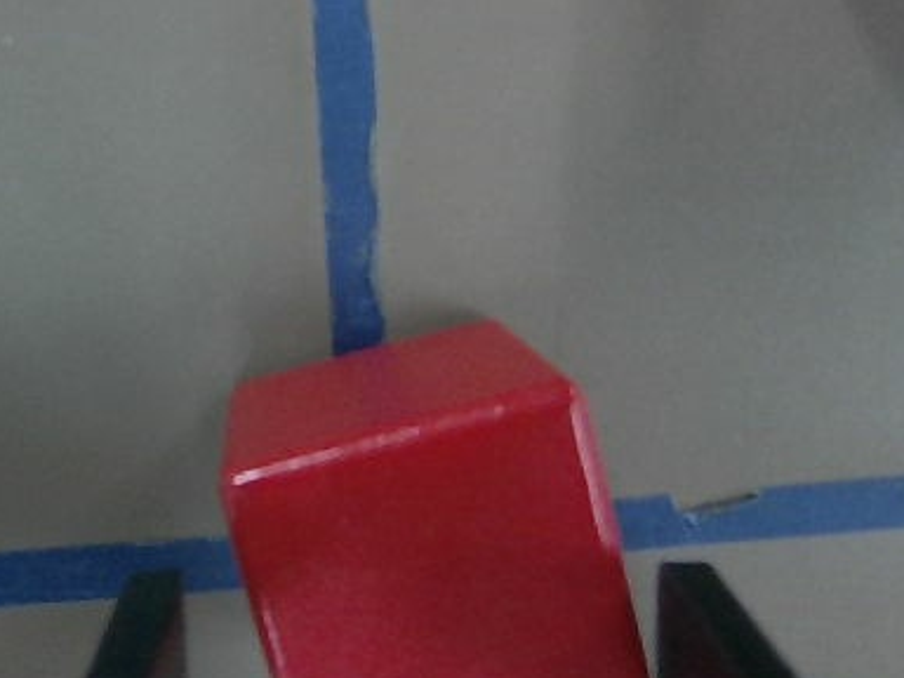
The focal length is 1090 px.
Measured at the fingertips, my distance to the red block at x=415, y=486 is 0.03 m.
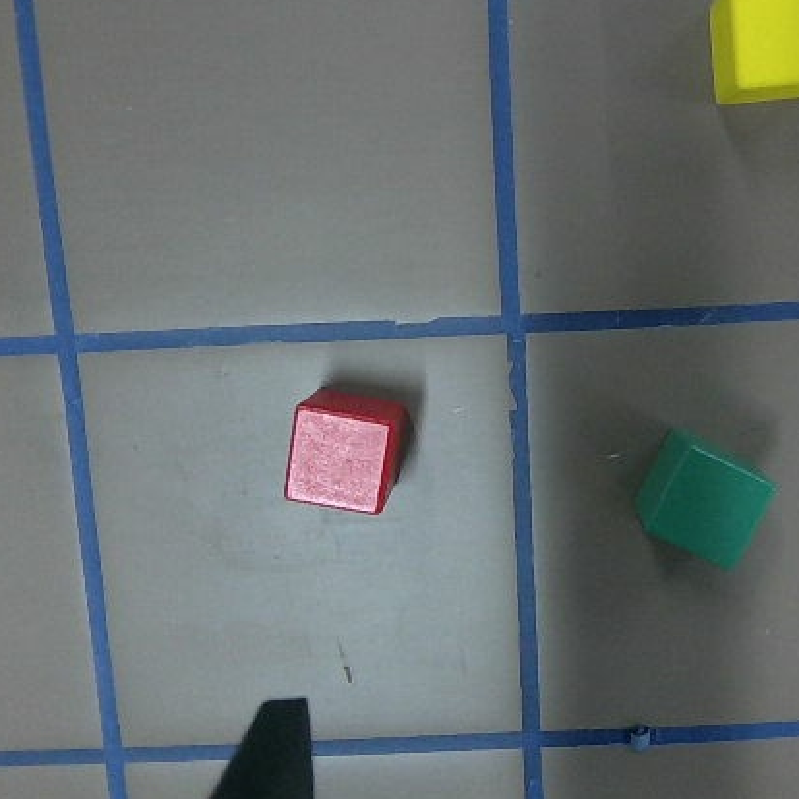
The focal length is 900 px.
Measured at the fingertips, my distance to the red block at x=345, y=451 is 0.29 m.
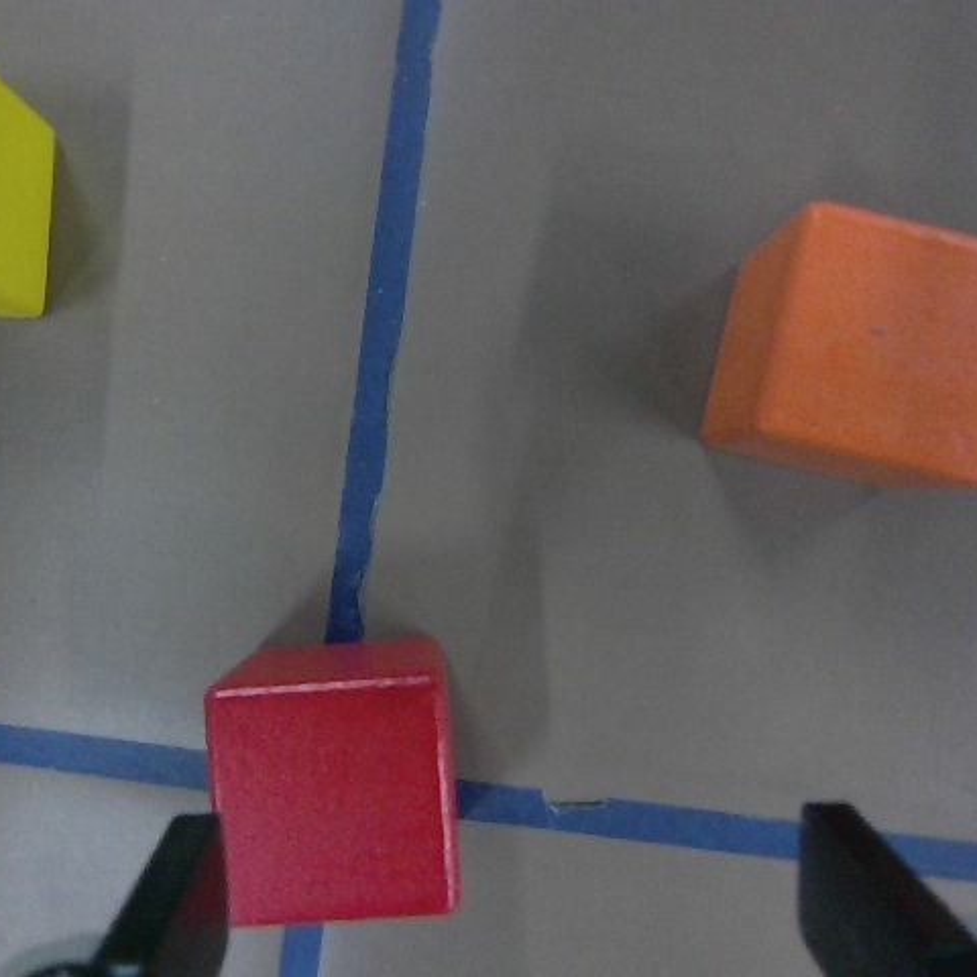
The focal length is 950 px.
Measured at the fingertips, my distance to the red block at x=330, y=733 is 0.05 m.
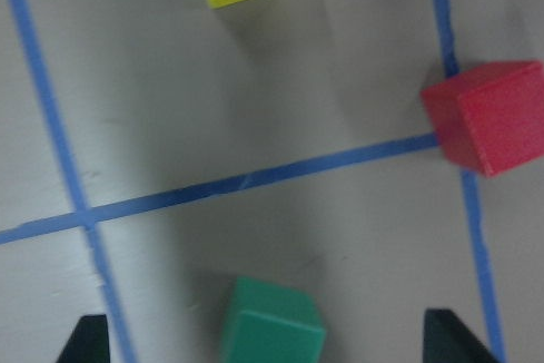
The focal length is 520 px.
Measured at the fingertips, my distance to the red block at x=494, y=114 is 0.18 m.
